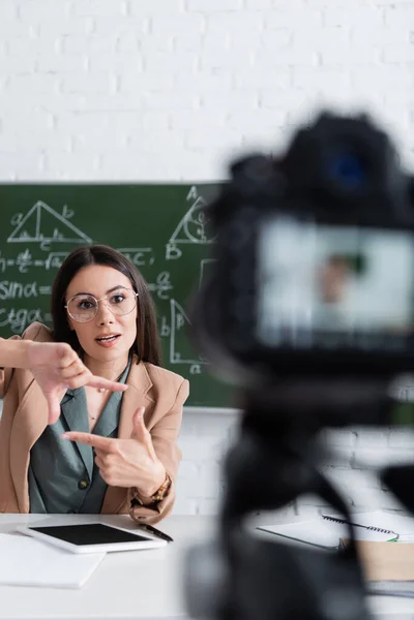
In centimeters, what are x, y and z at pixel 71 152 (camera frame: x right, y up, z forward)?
(-53, 62, 269)

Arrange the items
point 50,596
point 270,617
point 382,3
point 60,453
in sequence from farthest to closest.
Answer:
1. point 382,3
2. point 60,453
3. point 50,596
4. point 270,617

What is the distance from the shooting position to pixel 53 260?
266 centimetres

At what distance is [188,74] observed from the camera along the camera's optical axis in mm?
2668

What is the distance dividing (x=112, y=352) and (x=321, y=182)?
1560 millimetres

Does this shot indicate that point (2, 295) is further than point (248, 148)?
Yes

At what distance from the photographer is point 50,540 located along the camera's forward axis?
1.30m

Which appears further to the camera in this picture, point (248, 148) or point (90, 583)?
point (90, 583)

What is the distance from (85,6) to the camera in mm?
2701

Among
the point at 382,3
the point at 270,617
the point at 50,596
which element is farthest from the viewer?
the point at 382,3

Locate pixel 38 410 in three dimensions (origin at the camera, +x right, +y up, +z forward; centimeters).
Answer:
(-45, -27, 184)

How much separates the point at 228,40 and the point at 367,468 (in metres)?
2.53

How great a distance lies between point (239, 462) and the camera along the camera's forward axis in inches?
13.7

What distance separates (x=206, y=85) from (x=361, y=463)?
248 cm

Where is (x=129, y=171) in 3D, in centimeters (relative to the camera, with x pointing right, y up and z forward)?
(-30, 54, 267)

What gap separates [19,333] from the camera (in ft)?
8.64

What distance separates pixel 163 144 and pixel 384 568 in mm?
1931

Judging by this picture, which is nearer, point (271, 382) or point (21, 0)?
point (271, 382)

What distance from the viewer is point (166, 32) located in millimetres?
2670

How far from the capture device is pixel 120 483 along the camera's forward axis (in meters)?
1.47

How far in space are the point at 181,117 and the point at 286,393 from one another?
8.09 feet

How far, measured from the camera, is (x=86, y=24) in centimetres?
271

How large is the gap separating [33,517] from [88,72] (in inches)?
71.7
